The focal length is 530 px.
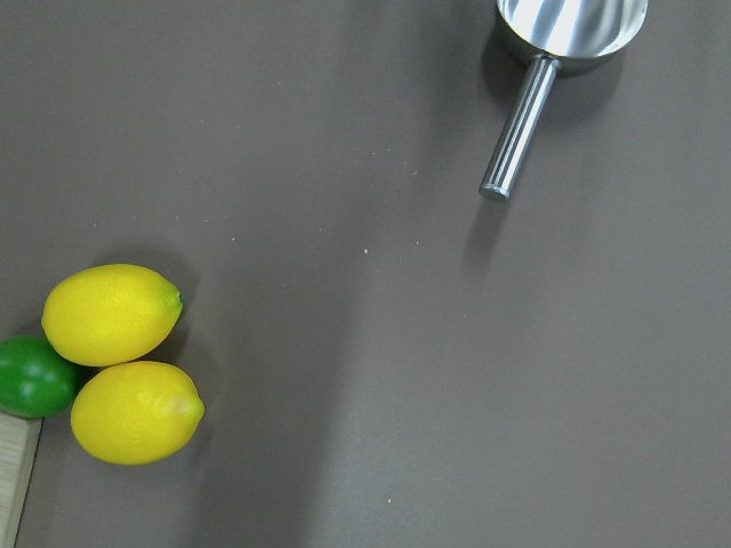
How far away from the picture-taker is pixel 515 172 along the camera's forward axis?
0.319 metres

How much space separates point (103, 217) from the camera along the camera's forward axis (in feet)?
1.287

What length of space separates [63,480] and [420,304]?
0.958 ft

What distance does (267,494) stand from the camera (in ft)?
1.225

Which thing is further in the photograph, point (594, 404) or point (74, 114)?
point (74, 114)

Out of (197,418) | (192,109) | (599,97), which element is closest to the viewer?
(197,418)

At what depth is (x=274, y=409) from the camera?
0.376 m

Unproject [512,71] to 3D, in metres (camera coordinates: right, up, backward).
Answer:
(0.102, 0.141, -0.371)

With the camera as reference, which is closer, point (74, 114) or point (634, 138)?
point (634, 138)

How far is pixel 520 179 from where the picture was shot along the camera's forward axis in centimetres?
36.7

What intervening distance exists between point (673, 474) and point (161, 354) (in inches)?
14.29

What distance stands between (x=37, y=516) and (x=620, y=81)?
522mm

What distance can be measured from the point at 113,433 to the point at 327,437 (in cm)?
13.7

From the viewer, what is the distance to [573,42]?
34.7 cm

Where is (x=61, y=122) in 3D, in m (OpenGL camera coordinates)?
(-0.231, 0.113, -0.398)

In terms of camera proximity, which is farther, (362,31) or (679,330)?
(362,31)

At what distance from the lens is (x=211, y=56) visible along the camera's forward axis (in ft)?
1.281

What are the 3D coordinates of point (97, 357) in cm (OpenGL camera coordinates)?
(-17.2, -5.5, -33.8)

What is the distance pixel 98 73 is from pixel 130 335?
0.676 ft

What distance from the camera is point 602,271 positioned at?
36.0cm

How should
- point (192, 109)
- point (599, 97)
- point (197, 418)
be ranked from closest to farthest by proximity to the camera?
1. point (197, 418)
2. point (599, 97)
3. point (192, 109)

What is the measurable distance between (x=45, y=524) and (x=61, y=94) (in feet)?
1.054

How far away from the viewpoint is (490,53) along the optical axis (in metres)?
0.373
